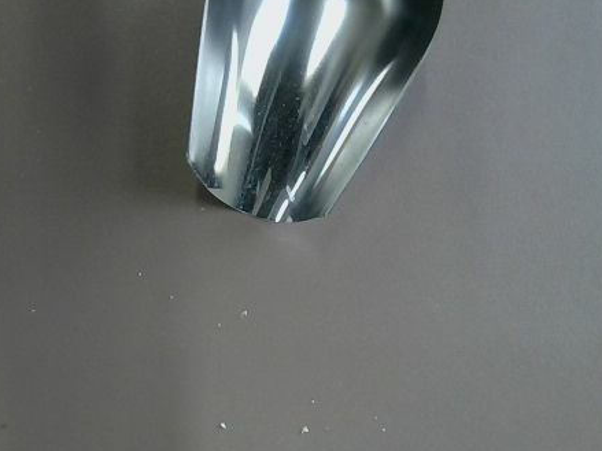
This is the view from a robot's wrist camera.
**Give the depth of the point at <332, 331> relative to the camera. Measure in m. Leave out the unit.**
0.306

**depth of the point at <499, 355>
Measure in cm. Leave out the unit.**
31.0

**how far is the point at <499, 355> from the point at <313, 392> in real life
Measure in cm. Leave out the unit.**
9.2

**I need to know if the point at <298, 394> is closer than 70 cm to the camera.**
Yes

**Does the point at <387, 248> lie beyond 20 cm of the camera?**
Yes

